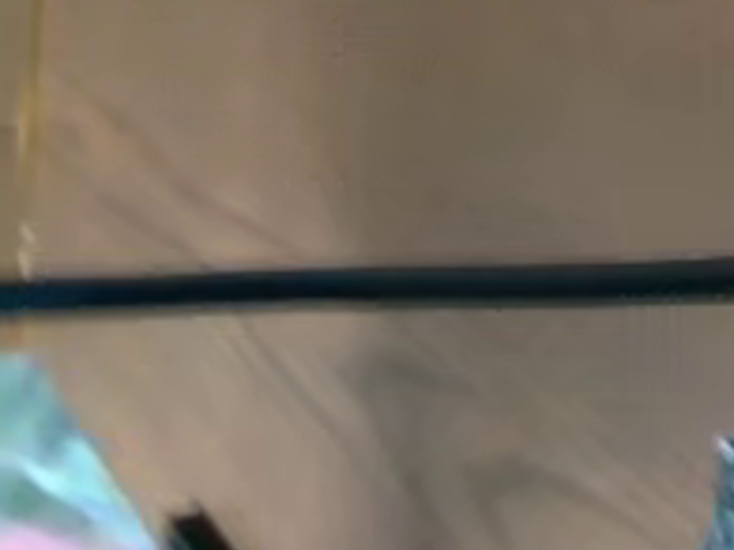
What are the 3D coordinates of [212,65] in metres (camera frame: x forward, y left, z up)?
(0.695, 0.089, 0.120)

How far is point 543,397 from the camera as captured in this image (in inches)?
19.37

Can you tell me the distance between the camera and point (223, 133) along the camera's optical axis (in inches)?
27.13

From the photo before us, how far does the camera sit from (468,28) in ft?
1.647

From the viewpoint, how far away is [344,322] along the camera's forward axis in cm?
60.5

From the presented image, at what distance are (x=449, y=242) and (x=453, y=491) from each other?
106 millimetres

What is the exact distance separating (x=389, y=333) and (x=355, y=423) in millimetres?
56

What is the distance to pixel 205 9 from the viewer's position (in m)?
0.698

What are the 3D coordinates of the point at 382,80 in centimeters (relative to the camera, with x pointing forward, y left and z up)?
(55.6, -0.6, 8.7)

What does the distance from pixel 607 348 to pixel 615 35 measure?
11.0 cm

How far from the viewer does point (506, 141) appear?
1.617ft

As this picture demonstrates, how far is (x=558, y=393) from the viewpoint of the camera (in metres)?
0.486

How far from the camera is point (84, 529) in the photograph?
121.0 cm

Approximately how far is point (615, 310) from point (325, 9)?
0.219m

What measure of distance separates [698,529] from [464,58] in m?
0.195

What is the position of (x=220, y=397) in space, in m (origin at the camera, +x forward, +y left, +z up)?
(0.726, 0.087, -0.071)

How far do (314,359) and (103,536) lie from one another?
0.674 meters

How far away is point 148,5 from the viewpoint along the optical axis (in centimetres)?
76.5
